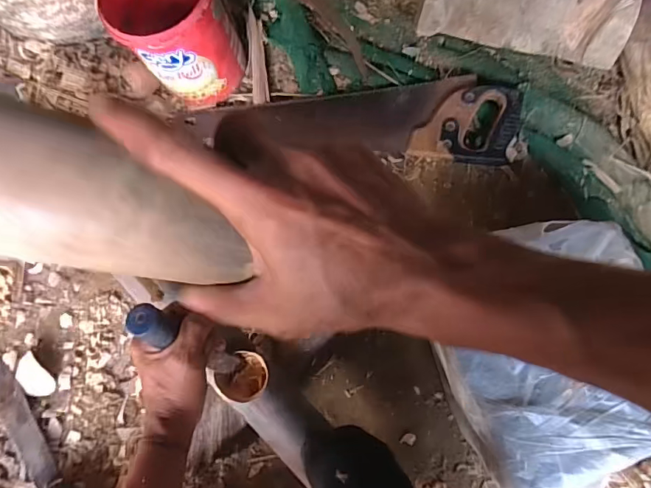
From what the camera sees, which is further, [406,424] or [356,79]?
[356,79]

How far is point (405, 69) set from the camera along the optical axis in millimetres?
659

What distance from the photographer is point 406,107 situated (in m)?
0.642

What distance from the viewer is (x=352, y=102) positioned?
25.59 inches

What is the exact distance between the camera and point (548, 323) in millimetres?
176

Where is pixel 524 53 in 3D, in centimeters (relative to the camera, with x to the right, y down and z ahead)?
(29.5, -28.1, 64.8)

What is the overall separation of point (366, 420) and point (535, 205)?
0.388 meters

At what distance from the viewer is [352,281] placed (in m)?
0.184

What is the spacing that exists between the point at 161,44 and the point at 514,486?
650 mm

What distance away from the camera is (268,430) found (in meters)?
0.493

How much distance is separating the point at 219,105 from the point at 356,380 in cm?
44.9

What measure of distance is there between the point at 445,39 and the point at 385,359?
0.482m

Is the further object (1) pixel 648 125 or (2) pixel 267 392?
(1) pixel 648 125

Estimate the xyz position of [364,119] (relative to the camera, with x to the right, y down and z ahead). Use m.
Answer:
(0.059, -0.184, 0.653)

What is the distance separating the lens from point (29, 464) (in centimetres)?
58.5

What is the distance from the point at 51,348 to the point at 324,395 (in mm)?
388

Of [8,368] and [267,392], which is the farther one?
[8,368]

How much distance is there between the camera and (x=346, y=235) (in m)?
0.182

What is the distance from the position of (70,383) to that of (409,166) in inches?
22.32

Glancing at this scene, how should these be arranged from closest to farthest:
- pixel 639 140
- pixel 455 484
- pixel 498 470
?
1. pixel 498 470
2. pixel 455 484
3. pixel 639 140

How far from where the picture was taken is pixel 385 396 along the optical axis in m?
0.593

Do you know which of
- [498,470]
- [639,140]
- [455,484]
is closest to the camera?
[498,470]

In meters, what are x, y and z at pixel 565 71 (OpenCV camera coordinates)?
(0.361, -0.258, 0.655)
